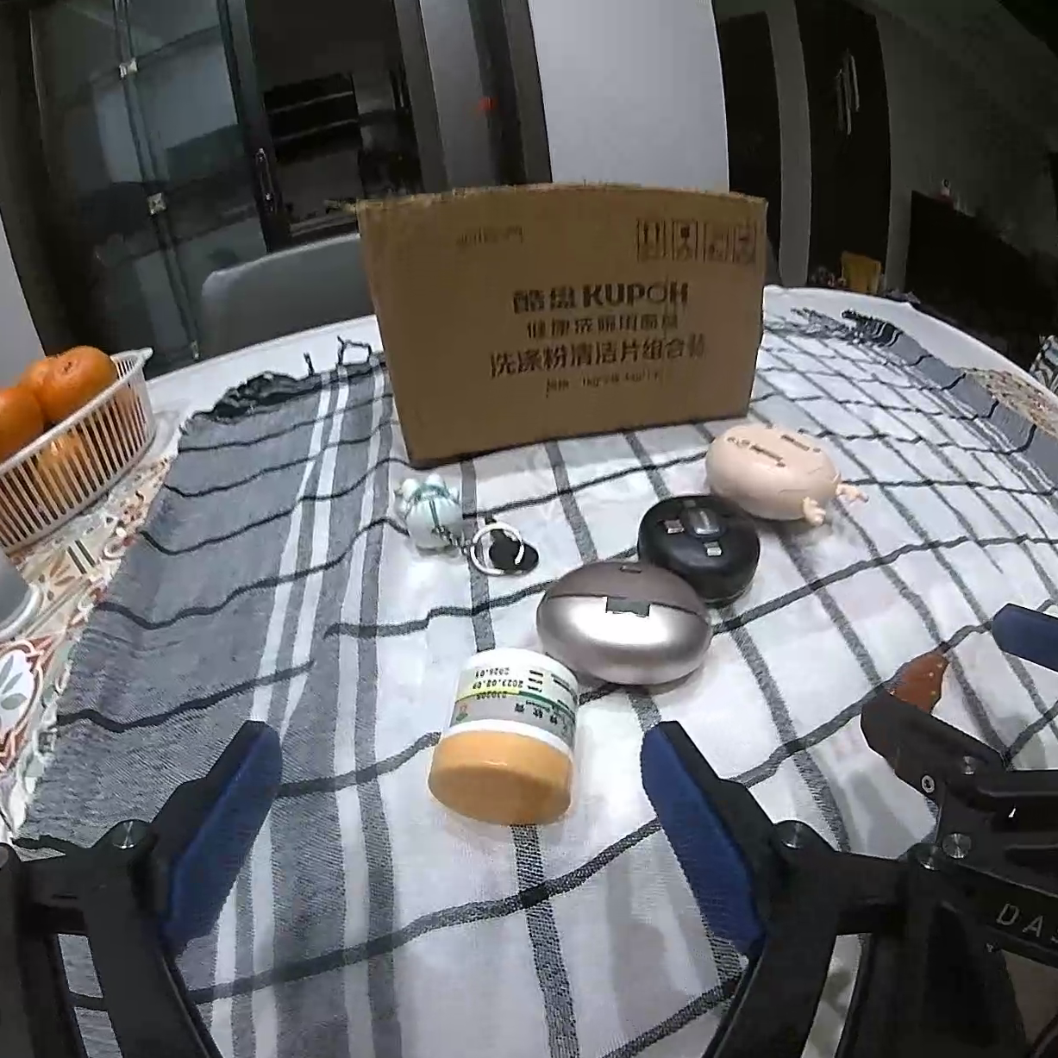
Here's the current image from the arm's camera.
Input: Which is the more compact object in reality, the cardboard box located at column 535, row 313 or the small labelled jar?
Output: The small labelled jar
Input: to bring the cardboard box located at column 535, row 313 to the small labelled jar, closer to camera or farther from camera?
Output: Closer
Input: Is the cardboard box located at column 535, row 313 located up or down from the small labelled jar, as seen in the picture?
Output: Up
